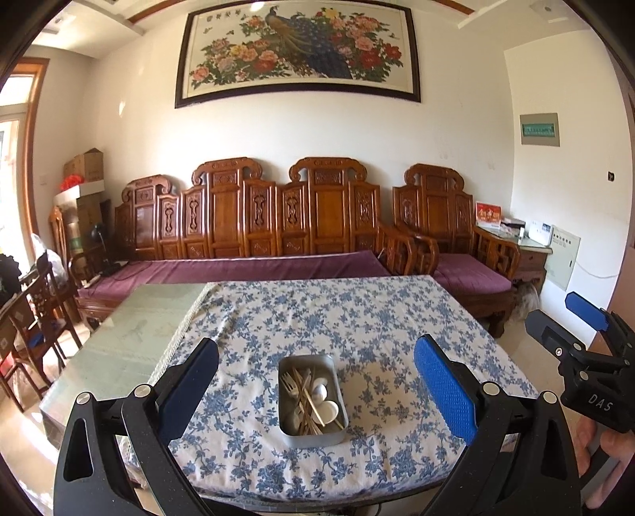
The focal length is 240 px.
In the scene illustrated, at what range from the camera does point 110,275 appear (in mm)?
1278

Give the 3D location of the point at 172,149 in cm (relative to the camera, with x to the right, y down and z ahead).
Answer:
(-107.9, -90.0, 142.5)

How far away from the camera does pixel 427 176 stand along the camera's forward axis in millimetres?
1567

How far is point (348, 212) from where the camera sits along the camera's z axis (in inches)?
62.76

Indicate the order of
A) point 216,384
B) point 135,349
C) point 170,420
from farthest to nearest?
1. point 135,349
2. point 216,384
3. point 170,420

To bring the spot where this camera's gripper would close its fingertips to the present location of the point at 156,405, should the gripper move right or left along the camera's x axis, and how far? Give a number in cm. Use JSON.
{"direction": "left", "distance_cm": 5.6}

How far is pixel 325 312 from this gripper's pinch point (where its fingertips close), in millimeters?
668

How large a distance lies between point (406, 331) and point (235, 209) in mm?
1338

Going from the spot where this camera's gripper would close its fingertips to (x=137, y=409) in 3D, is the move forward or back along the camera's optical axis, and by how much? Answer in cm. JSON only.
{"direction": "back", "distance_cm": 7.5}

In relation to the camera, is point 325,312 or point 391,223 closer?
point 325,312

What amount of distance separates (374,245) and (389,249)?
25.5 centimetres

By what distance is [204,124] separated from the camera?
1.39 meters

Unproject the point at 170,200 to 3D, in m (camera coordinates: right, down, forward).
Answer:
(-1.087, -0.513, 1.517)

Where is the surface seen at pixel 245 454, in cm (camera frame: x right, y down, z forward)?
(-13.0, 33.7, 33.8)

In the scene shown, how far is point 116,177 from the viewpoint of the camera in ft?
4.70

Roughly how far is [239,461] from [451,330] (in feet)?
2.23

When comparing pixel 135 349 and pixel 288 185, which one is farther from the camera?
pixel 288 185

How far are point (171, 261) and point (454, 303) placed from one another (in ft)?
5.66

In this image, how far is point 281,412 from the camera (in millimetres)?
428

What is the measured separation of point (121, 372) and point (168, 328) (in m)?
0.24

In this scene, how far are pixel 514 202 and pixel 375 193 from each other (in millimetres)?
1428

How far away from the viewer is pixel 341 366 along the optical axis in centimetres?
56.9

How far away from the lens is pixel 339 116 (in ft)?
4.71

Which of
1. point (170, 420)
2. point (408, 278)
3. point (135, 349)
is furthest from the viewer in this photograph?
point (408, 278)

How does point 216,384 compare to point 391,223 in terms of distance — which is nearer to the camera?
point 216,384

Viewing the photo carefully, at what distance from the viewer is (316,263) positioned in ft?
4.84

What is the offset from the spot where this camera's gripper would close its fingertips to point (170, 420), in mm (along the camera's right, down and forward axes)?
(-52, 19, -67)
